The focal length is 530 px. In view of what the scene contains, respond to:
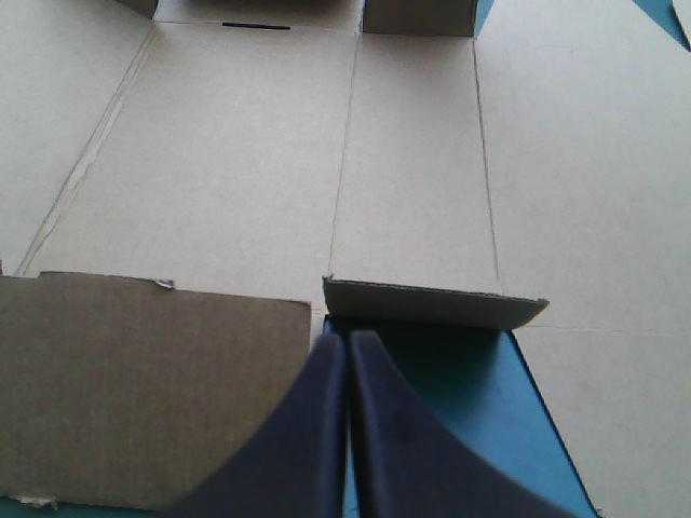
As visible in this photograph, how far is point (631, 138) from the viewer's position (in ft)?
1.29

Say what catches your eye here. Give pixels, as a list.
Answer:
- broad side panel (152, 390)

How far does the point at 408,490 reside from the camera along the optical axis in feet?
0.20

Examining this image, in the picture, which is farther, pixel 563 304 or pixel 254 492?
pixel 563 304

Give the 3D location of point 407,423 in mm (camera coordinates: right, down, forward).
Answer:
(10, 29, 80)

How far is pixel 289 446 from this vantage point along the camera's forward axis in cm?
7.5

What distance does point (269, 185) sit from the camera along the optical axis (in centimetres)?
35.9

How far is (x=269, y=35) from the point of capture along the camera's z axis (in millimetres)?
456

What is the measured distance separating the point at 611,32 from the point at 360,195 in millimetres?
288

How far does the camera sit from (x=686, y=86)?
0.43m

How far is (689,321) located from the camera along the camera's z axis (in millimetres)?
307

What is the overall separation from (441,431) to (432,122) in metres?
0.34

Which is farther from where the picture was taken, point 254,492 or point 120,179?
point 120,179

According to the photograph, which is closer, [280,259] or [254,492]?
[254,492]

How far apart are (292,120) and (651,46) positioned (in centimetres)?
31.3

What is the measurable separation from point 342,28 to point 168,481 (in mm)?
372

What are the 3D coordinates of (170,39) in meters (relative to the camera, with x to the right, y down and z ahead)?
(-0.143, -0.162, 0.450)

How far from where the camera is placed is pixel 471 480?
64mm
